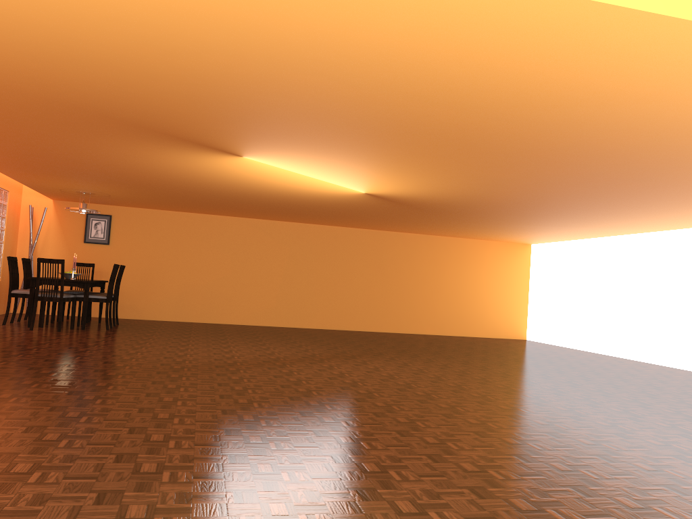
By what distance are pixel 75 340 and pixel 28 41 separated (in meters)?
3.89

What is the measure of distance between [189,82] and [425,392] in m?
2.57

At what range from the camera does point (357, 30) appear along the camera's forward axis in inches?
93.1

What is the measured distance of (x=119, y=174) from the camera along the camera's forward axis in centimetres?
624

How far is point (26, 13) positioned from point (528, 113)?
2441 mm

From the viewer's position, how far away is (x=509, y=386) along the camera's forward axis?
189 inches

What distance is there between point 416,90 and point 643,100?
1.11m

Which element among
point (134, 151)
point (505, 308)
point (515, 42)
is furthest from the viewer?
point (505, 308)

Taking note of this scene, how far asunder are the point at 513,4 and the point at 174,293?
8.10 meters

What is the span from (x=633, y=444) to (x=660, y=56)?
190cm

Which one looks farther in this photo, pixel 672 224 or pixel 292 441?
pixel 672 224

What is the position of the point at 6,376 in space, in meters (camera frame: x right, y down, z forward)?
(-2.13, 0.73, 3.75)

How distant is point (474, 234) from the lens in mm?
9710

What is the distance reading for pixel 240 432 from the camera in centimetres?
278

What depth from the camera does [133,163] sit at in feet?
18.2

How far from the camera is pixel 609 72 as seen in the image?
261 centimetres

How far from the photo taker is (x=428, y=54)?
2.55 metres

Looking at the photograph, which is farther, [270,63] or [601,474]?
[270,63]

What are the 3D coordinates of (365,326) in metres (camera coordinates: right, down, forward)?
(0.32, 1.12, 10.04)

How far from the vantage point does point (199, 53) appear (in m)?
2.71

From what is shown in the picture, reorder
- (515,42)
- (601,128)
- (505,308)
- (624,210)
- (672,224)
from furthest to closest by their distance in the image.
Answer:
(505,308)
(672,224)
(624,210)
(601,128)
(515,42)

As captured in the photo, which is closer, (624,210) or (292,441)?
(292,441)

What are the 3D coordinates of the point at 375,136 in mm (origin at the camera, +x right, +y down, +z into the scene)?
(194, -816, 3963)
